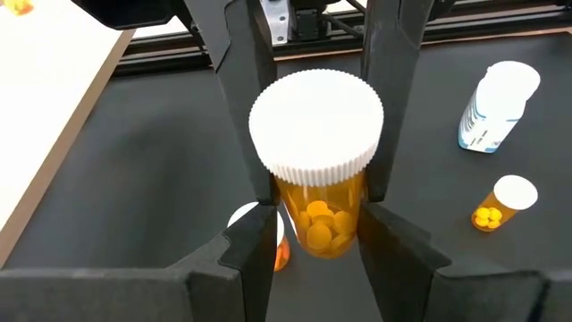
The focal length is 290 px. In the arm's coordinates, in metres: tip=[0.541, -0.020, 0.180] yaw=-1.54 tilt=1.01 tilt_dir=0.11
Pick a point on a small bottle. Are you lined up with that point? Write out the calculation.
Small bottle: pixel (513, 196)
Spot straight below the gripper: (315, 214)
Error right in the picture ≈ 0.147 m
Error up in the picture ≈ 0.063 m
Picture right, in the arm's axes = (cos(yaw), sin(yaw)) = (cos(-1.54), sin(-1.54)) = (0.031, -1.000)
Picture up, in the arm's axes = (-sin(yaw), cos(yaw)) = (1.000, 0.031)
Move = error right · picture right + error up · picture up = 0.147 · (0.031, -1.000) + 0.063 · (1.000, 0.031) = (0.068, -0.145) m
New position = tip + move = (0.541, -0.020) + (0.068, -0.145) = (0.609, -0.165) m
Length of the move = √(0.068² + (-0.145)²) = 0.160 m
Lined up (within 0.02 m)? 0.160 ≥ 0.02, so no
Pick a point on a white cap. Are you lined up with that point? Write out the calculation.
White cap: pixel (316, 113)
Spot straight below the gripper: (315, 214)
Error right in the picture ≈ 0.004 m
Error up in the picture ≈ -0.007 m (as if seen from straight overhead; perspective puts the point's pixel above the landing spot)
Picture right, in the arm's axes = (cos(yaw), sin(yaw)) = (cos(-1.54), sin(-1.54)) = (0.031, -1.000)
Picture up, in the arm's axes = (-sin(yaw), cos(yaw)) = (1.000, 0.031)
Move = error right · picture right + error up · picture up = 0.004 · (0.031, -1.000) + (-0.007) · (1.000, 0.031) = (-0.007, -0.004) m
New position = tip + move = (0.541, -0.020) + (-0.007, -0.004) = (0.534, -0.024) m
Length of the move = √((-0.007)² + (-0.004)²) = 0.008 m
Lined up (within 0.02 m)? 0.008 < 0.02, so yes
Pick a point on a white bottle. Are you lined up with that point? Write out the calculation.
White bottle: pixel (509, 84)
Spot straight below the gripper: (315, 214)
Error right in the picture ≈ 0.173 m
Error up in the picture ≈ 0.156 m
Picture right, in the arm's axes = (cos(yaw), sin(yaw)) = (cos(-1.54), sin(-1.54)) = (0.031, -1.000)
Picture up, in the arm's axes = (-sin(yaw), cos(yaw)) = (1.000, 0.031)
Move = error right · picture right + error up · picture up = 0.173 · (0.031, -1.000) + 0.156 · (1.000, 0.031) = (0.161, -0.168) m
New position = tip + move = (0.541, -0.020) + (0.161, -0.168) = (0.702, -0.188) m
Length of the move = √(0.161² + (-0.168)²) = 0.233 m
Lined up (within 0.02 m)? 0.233 ≥ 0.02, so no
